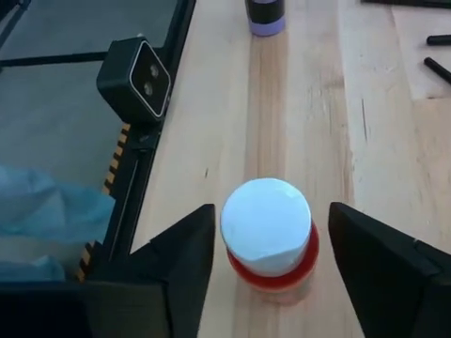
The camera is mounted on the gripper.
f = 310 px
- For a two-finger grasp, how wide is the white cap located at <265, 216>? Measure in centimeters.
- Approximately 2.6 cm
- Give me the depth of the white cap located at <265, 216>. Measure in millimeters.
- Approximately 88 mm
